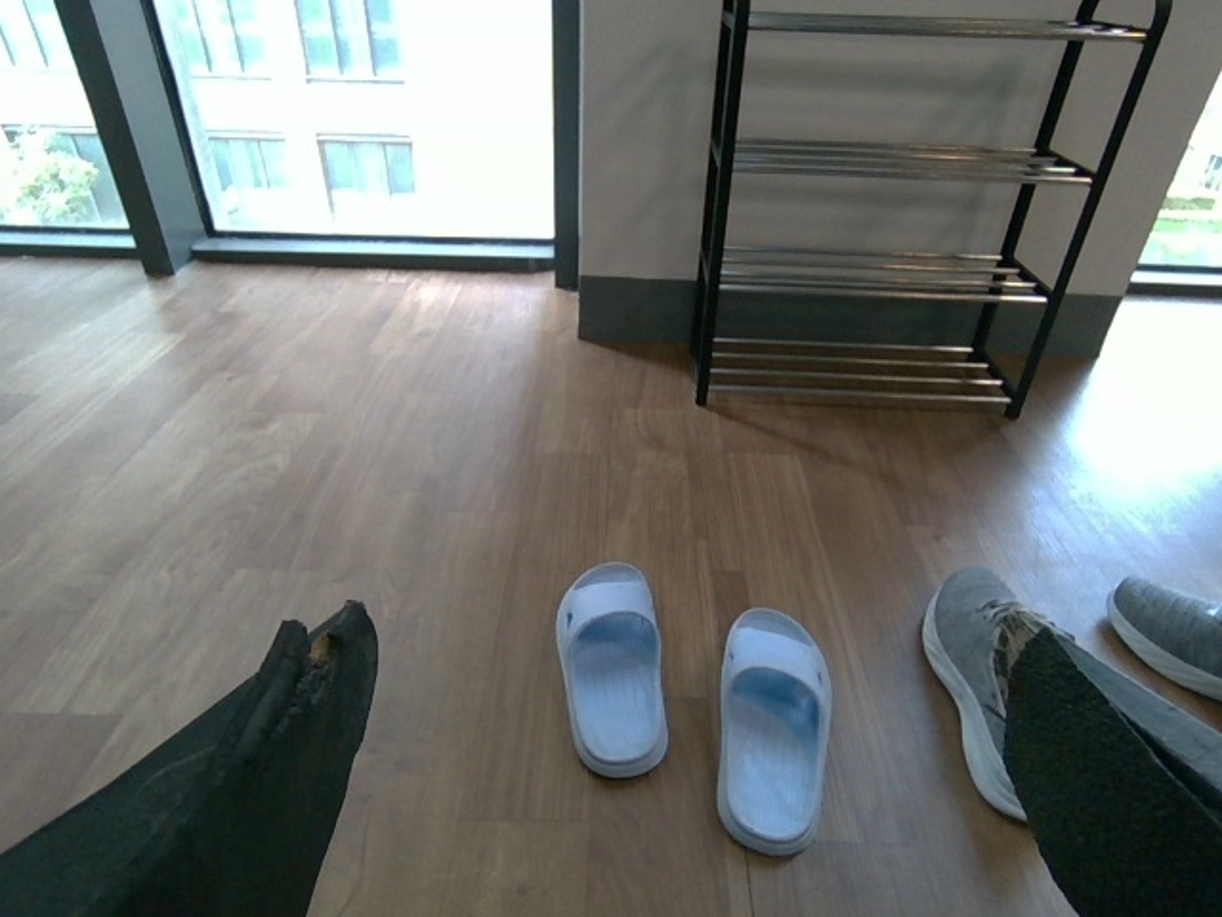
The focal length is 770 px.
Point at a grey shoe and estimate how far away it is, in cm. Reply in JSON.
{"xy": [1173, 629], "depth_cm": 74.6}
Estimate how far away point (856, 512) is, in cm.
93.8
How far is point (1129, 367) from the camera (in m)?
1.276
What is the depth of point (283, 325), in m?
1.439
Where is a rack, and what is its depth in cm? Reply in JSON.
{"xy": [957, 373], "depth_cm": 126.0}
